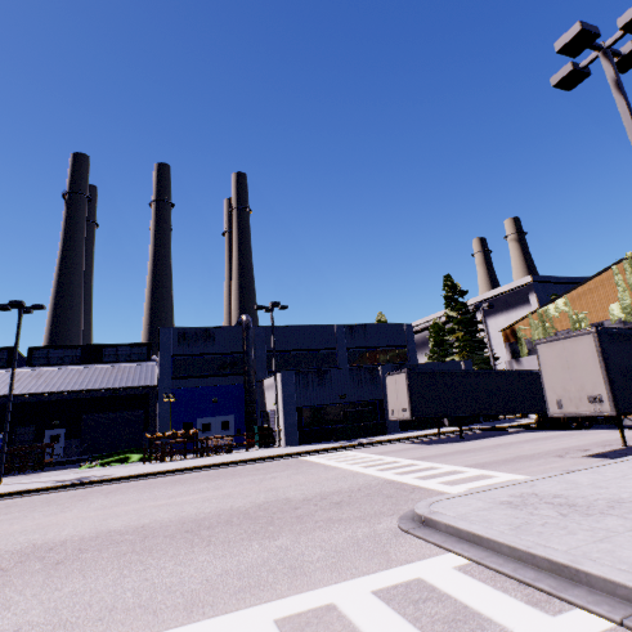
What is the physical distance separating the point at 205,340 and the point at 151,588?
1191 inches

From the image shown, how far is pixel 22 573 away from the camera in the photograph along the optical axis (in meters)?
8.75

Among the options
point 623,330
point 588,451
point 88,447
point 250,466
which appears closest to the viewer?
point 623,330

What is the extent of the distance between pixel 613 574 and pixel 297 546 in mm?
5348

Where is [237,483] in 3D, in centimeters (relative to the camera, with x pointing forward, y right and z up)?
(1717, -309, -661)

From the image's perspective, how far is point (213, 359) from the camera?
3651 cm

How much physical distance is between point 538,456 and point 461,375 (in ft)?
33.1

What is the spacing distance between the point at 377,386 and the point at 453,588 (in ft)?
87.0

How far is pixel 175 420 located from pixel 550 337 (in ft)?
93.9

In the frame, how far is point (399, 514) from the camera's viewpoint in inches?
394

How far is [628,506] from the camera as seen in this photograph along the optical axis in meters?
7.76

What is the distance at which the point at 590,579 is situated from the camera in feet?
17.5

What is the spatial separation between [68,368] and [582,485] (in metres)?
40.9

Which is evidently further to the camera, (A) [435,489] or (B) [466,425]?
(B) [466,425]

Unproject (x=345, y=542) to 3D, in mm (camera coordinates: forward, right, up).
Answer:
(8409, 594, -4371)

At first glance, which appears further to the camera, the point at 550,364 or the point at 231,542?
the point at 550,364

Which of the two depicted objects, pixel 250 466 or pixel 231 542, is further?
pixel 250 466

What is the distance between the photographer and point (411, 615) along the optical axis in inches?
211

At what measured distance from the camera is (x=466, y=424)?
31.6 metres

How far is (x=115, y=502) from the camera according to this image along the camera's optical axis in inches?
619

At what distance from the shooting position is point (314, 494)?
13.3 m

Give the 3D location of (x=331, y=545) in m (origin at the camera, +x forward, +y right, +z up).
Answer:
(8.36, 0.32, -4.39)

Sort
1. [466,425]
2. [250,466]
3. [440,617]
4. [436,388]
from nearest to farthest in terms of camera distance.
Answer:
[440,617]
[250,466]
[436,388]
[466,425]
